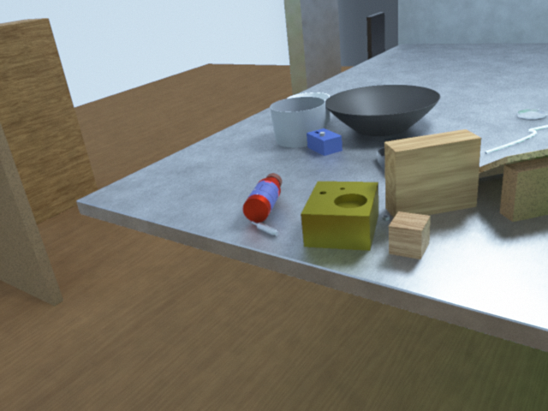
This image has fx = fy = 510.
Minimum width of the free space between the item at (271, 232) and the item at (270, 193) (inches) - 0.3 in
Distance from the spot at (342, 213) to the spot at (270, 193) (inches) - 6.5 in
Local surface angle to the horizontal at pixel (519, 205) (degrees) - 90°
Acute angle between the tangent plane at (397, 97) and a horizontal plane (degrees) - 46°
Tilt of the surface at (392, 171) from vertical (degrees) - 0°
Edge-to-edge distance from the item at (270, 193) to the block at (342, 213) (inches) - 2.7 in
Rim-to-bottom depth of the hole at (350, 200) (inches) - 0.5 in
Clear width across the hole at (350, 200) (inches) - 1.8 in
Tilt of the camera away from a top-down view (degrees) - 64°
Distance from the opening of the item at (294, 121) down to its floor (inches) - 3.0 in
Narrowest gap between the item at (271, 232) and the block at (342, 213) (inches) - 1.7 in
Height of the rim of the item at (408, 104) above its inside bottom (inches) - 2.5 in
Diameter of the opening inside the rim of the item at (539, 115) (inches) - 2.2 in
